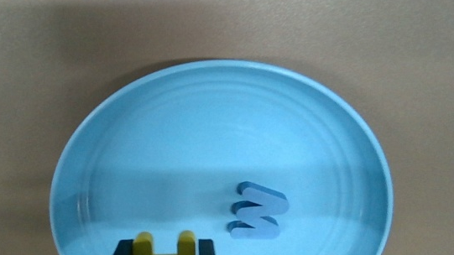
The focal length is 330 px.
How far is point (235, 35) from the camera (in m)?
0.175
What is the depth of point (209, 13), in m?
0.171
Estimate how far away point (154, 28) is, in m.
0.174
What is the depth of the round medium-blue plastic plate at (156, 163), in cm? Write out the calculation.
True size ~ 18.4 cm
Edges: (60, 157), (392, 198)
Apparent size = sqrt((392 - 60)**2 + (198 - 157)**2) = 335 px
Depth = focal length * true size / apparent size = 330 * 18.4 / 335 = 18.1 cm
